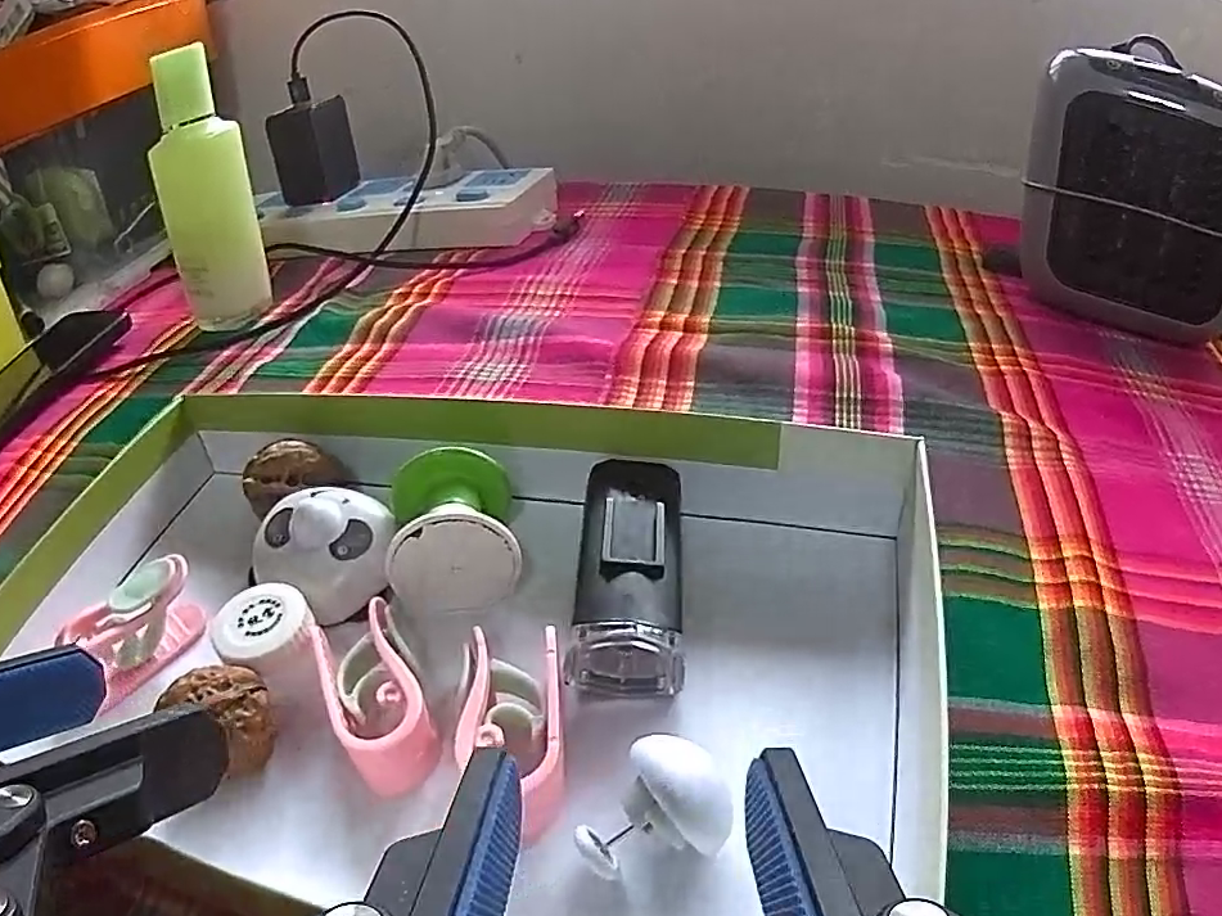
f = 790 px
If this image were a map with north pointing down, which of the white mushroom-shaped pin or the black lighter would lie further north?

the white mushroom-shaped pin

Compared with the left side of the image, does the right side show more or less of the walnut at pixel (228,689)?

less

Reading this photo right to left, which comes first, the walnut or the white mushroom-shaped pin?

the white mushroom-shaped pin

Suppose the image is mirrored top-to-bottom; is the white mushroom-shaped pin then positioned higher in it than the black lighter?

yes

